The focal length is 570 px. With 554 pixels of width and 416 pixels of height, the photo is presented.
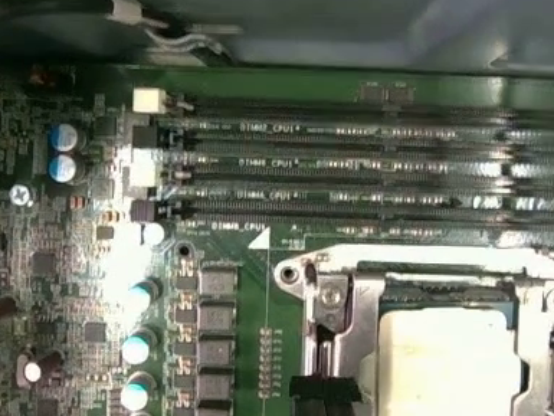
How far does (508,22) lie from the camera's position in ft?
0.405

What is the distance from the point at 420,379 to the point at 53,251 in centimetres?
11.9

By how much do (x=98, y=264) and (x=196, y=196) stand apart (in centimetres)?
3.8

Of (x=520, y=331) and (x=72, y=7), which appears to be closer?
(x=72, y=7)

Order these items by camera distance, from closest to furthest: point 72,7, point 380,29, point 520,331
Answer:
point 72,7
point 380,29
point 520,331

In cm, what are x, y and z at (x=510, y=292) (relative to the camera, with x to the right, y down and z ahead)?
(7.2, 2.6, 17.4)

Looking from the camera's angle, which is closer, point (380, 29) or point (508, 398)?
point (380, 29)

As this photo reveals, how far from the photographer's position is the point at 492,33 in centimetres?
13.5

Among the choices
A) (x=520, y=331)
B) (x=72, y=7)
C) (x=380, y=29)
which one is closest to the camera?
(x=72, y=7)

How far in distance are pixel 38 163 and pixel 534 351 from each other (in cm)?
16.3

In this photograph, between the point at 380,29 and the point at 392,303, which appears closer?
the point at 380,29

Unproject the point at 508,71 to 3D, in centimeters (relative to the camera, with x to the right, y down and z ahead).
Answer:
(7.2, -4.2, 17.2)

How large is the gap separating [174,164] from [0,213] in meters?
0.060

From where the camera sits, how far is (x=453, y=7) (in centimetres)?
11.9

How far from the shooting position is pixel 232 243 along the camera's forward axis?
0.179 m

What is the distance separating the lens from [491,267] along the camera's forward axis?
17.6cm

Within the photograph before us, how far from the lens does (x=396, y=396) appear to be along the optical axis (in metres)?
0.173

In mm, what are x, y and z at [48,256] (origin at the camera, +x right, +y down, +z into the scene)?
(-71, 15, 179)

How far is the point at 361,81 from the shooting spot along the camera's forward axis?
0.572 feet

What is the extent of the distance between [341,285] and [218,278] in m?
0.038

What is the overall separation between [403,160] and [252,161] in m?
0.047

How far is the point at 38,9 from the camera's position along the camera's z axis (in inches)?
4.58

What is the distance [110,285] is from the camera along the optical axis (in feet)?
0.589
